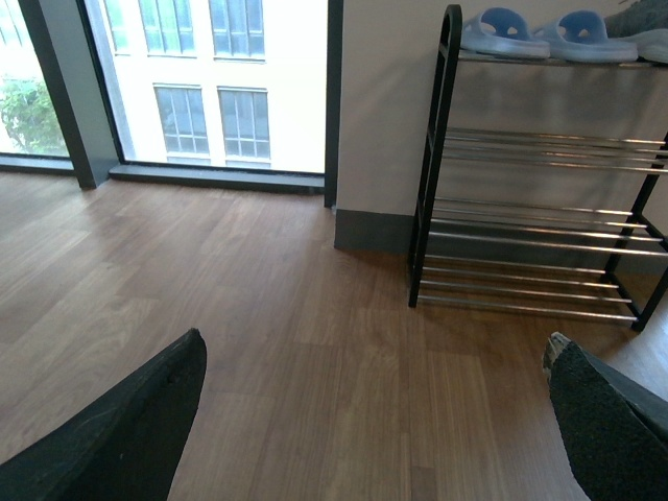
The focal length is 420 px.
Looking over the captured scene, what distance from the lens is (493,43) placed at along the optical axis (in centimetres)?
67.5

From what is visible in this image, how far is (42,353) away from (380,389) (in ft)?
2.182

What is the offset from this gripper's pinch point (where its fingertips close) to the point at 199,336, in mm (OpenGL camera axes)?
(-39, 3, 7)

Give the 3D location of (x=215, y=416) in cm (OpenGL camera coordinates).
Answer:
(-19.7, -26.8, -69.3)

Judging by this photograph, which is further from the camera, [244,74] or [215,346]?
[244,74]

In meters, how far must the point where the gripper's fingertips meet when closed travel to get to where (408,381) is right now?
0.696

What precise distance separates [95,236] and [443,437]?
1.084m

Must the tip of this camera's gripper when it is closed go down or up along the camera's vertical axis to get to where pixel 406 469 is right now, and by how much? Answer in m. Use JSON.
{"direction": "down", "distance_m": 0.297}

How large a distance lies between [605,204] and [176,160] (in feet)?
4.634

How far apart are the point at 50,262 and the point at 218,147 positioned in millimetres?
697

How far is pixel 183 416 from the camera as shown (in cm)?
8.7

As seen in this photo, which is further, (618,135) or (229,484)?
(618,135)

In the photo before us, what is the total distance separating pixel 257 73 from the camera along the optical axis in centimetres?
139.2

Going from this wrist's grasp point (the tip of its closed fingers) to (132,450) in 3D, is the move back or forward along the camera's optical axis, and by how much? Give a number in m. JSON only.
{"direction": "back", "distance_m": 0.032}

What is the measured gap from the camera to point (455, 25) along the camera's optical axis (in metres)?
0.636

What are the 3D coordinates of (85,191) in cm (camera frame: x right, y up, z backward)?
(-88.8, 23.3, -147.8)

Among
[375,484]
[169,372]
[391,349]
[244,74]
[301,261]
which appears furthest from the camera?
[244,74]

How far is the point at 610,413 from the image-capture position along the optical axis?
0.249ft

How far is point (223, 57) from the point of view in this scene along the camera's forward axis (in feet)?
4.522

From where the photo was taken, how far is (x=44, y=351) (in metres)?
0.819

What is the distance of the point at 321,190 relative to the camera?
1.440 m

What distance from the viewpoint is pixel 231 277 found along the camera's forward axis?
1.027 metres

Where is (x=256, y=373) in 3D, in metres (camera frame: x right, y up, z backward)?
(-0.142, -0.215, -0.769)

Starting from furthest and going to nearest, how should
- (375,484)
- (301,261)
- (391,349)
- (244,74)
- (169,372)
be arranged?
1. (244,74)
2. (301,261)
3. (391,349)
4. (375,484)
5. (169,372)

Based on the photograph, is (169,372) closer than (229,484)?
Yes

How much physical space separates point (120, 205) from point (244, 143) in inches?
18.76

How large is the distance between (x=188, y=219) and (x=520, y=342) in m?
0.985
